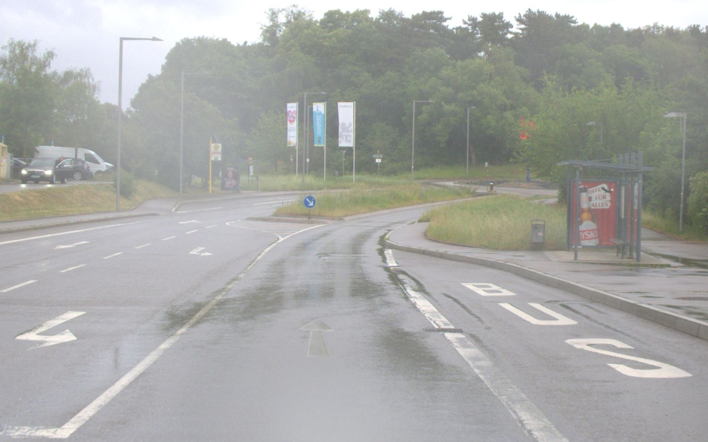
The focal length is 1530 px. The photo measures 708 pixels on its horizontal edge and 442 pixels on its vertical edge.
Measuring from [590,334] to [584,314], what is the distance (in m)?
2.51

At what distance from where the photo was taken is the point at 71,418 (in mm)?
9848

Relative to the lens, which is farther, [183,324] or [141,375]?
[183,324]

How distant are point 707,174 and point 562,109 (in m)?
26.6

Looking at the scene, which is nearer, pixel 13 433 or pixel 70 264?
pixel 13 433

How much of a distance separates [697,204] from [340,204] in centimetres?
2383

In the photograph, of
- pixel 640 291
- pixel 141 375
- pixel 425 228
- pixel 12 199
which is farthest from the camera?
pixel 12 199

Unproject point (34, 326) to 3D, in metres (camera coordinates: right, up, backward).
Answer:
(-3.31, -1.08, -15.81)

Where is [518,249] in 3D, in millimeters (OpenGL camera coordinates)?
(3708, -649, -34460)

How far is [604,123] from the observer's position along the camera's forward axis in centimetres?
7611

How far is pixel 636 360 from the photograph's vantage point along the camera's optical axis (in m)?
13.7

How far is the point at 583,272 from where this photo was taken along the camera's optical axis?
26.3 m

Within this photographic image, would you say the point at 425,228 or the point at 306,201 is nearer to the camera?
the point at 425,228

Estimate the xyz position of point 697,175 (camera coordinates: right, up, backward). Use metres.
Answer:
(12.94, 1.71, -57.38)

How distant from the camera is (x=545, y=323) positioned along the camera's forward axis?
1732 cm

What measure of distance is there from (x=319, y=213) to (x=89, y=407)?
60035mm

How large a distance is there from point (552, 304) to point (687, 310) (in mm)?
2014

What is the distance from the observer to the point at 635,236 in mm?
37505

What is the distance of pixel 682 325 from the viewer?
17091mm

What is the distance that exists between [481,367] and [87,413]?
4183 millimetres

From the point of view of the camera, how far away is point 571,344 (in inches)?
599

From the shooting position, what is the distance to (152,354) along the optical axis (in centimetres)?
1363

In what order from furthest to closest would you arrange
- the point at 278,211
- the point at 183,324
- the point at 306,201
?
the point at 306,201, the point at 278,211, the point at 183,324
